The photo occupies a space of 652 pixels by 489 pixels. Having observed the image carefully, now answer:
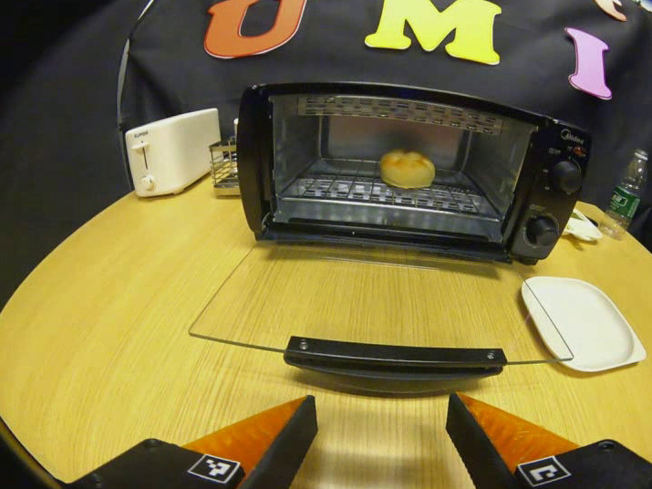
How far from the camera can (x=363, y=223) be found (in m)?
0.288

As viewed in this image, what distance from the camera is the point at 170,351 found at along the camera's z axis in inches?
7.77

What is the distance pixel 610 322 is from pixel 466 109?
0.276 m

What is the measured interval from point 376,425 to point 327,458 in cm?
3.9

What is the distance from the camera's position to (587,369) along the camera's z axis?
0.135 metres

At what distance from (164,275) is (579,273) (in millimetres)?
486

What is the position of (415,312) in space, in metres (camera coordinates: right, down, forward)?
(0.072, 0.063, 0.224)

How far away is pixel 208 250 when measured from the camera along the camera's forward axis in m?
0.321

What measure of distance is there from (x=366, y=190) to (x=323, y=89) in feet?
0.485

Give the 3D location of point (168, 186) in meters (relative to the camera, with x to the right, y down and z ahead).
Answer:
(-0.282, -0.120, 0.451)

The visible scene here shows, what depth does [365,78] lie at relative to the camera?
559 mm

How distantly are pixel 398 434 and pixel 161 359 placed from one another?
0.609 ft

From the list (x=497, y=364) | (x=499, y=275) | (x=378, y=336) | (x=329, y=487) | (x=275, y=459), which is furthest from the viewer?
(x=499, y=275)

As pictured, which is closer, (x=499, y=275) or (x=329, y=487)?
(x=329, y=487)

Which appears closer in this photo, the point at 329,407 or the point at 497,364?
the point at 497,364

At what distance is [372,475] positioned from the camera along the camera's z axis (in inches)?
4.35

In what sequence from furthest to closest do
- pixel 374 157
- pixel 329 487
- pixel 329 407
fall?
1. pixel 374 157
2. pixel 329 407
3. pixel 329 487

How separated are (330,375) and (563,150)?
11.09 inches

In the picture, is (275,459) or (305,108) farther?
(305,108)

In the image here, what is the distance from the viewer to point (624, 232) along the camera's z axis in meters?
0.324

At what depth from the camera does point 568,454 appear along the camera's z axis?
4.3 centimetres

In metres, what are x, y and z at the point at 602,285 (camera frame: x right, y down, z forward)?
(0.330, 0.045, 0.231)

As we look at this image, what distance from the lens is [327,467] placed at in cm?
11.8
